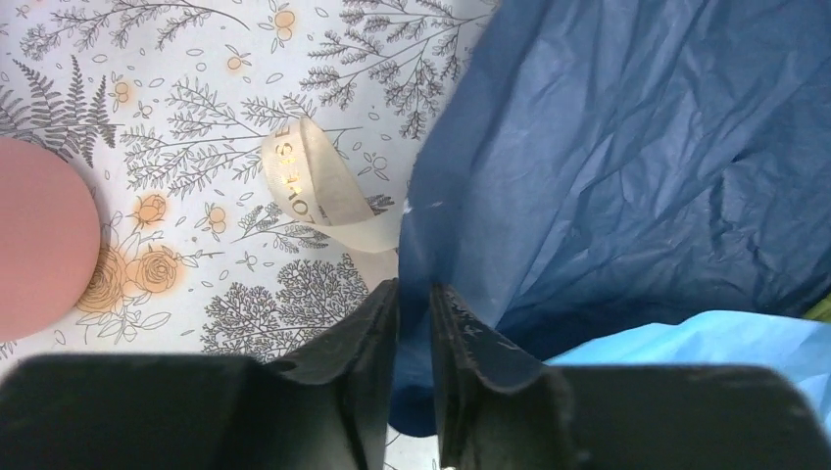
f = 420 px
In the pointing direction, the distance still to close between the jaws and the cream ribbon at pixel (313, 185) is 11 cm.
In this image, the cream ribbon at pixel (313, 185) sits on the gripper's left.
